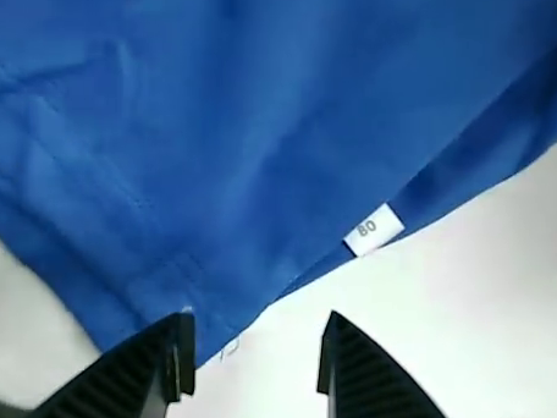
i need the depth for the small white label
15.7 cm
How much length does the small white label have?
1.6 cm
